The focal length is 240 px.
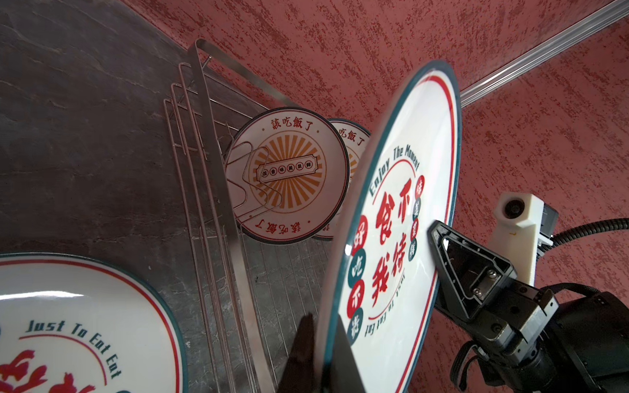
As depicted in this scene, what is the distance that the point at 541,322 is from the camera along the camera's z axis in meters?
0.193

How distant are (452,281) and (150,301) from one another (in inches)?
10.28

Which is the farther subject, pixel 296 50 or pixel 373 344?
pixel 296 50

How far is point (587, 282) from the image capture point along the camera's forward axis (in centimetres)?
53.8

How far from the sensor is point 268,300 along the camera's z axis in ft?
1.169

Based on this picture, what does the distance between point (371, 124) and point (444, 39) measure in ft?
0.910

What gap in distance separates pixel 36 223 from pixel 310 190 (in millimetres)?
252

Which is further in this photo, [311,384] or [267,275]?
[267,275]

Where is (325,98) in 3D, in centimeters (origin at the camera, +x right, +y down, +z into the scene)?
(2.8, -23.8, 62.6)

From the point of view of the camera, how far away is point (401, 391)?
0.178 m

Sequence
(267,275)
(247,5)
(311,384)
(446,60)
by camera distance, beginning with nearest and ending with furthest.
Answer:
1. (311,384)
2. (267,275)
3. (247,5)
4. (446,60)

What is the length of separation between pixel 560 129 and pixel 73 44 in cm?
96.8

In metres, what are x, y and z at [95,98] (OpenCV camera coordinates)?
(-0.236, -0.100, 0.265)

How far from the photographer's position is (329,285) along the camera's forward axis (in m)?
0.073

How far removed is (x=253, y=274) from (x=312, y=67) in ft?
1.392

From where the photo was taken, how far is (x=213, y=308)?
0.916ft

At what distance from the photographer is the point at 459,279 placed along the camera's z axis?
230 millimetres

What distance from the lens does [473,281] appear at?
0.719ft

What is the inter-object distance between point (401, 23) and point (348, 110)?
23.7 centimetres

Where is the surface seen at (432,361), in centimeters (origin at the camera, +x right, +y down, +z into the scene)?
(32.1, 41.7, 66.8)

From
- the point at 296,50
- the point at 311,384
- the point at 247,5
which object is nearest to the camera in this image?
the point at 311,384

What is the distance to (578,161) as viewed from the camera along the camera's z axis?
1.919ft

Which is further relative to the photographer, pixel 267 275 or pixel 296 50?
pixel 296 50
